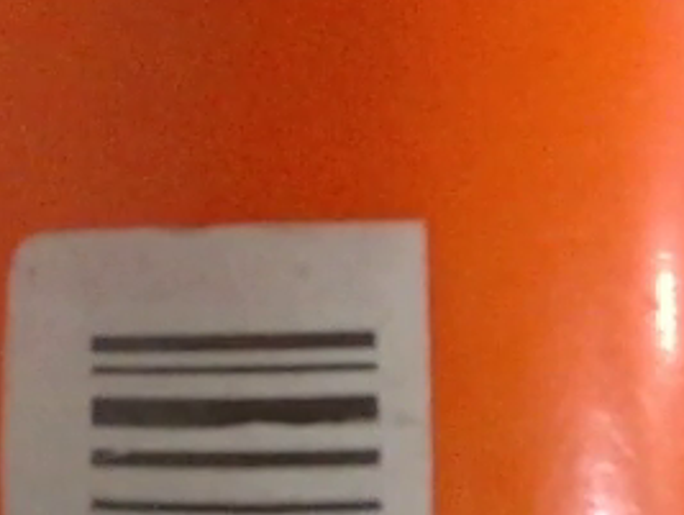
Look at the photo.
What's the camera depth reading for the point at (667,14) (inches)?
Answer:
2.5 inches
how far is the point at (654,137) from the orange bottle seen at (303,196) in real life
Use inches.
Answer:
0.9 inches
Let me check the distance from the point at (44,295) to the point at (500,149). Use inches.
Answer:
1.1 inches
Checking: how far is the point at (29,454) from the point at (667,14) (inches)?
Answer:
1.9 inches
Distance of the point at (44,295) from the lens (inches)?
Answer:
2.3 inches
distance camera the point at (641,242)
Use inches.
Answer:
2.4 inches
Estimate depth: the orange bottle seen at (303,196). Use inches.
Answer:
2.2 inches
